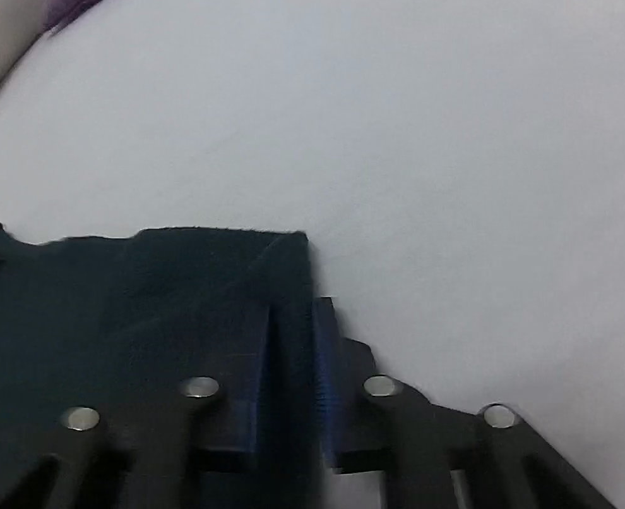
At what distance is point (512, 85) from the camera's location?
0.139m

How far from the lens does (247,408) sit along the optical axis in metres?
0.075

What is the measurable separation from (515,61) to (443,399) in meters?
0.145

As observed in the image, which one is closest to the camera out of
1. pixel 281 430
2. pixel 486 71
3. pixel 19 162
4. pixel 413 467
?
pixel 413 467

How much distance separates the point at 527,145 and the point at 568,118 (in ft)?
0.083

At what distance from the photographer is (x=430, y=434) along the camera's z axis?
2.62 inches

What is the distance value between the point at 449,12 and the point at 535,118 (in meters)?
0.093

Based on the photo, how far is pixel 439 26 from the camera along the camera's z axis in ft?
0.564

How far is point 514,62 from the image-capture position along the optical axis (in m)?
0.143

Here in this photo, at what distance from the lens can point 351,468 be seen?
7.1 centimetres

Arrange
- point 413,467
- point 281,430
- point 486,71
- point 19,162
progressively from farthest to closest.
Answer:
point 19,162, point 486,71, point 281,430, point 413,467

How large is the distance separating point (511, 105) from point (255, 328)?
128 mm

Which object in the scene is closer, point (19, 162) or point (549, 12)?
point (549, 12)

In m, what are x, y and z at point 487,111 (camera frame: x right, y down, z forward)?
(0.071, -0.056, 0.137)

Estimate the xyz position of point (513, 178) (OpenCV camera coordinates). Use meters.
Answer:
(0.071, -0.025, 0.122)

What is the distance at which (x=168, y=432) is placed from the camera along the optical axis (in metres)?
0.064

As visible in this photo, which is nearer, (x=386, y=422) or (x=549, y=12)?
(x=386, y=422)

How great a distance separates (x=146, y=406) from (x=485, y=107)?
15.4cm

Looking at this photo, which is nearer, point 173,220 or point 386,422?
point 386,422

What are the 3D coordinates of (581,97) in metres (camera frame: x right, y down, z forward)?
(0.114, -0.062, 0.124)

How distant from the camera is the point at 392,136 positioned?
15.0 cm

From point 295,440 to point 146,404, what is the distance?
0.051 meters

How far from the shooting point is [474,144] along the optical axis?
133mm
